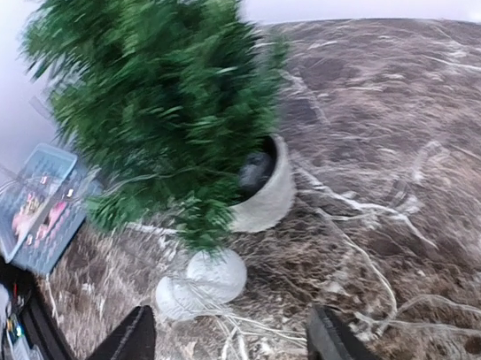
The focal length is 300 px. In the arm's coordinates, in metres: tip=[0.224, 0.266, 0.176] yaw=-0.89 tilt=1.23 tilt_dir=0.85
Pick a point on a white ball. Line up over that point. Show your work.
White ball: pixel (213, 278)
Spot straight below the gripper: (321, 359)
Offset right in the image ~ -0.080 m
Offset up in the image ~ 0.078 m
Image right, in the arm's axes = (cos(yaw), sin(yaw)) = (cos(-0.89), sin(-0.89)) = (0.629, -0.777)
Image up, in the arm's axes = (-sin(yaw), cos(yaw)) = (0.777, 0.629)
Move = offset right * image right + offset up * image up = -0.080 * (0.629, -0.777) + 0.078 * (0.777, 0.629) = (0.010, 0.111) m
New position = tip + move = (0.224, 0.266) + (0.010, 0.111) = (0.234, 0.377) m
Length of the move = sqrt(0.010**2 + 0.111**2) = 0.111 m
Lined up before the move (within 0.02 m)? 0.111 >= 0.02, so no
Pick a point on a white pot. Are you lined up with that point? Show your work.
White pot: pixel (257, 215)
Spot straight below the gripper: (321, 359)
Offset right in the image ~ -0.035 m
Offset up in the image ~ 0.133 m
Image right, in the arm's axes = (cos(yaw), sin(yaw)) = (cos(-0.89), sin(-0.89)) = (0.629, -0.777)
Image up, in the arm's axes = (-sin(yaw), cos(yaw)) = (0.777, 0.629)
Move = offset right * image right + offset up * image up = -0.035 * (0.629, -0.777) + 0.133 * (0.777, 0.629) = (0.081, 0.111) m
New position = tip + move = (0.224, 0.266) + (0.081, 0.111) = (0.305, 0.377) m
Length of the move = sqrt(0.081**2 + 0.111**2) = 0.137 m
Lined up (within 0.02 m)? 0.137 >= 0.02, so no
